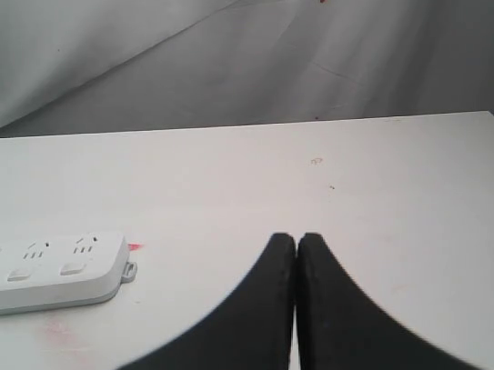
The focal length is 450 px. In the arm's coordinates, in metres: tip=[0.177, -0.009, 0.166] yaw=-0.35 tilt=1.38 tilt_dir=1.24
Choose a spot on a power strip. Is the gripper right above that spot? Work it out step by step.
Power strip: at (75, 270)
Where the gripper would land: below the image
Gap right in the image ≈ -0.186 m
Gap up in the image ≈ 0.186 m
Image right, in the arm's axes = (cos(yaw), sin(yaw)) = (cos(-0.35), sin(-0.35)) = (0.939, -0.343)
Image up, in the arm's axes = (-sin(yaw), cos(yaw)) = (0.343, 0.939)
Move = gap right × image right + gap up × image up = -0.186 × (0.939, -0.343) + 0.186 × (0.343, 0.939) = (-0.111, 0.238) m
New position = tip + move = (0.177, -0.009) + (-0.111, 0.238) = (0.066, 0.229) m
Length of the move = √((-0.111)² + 0.238²) = 0.263 m
Lined up (within 0.02 m)? 0.263 ≥ 0.02, so no
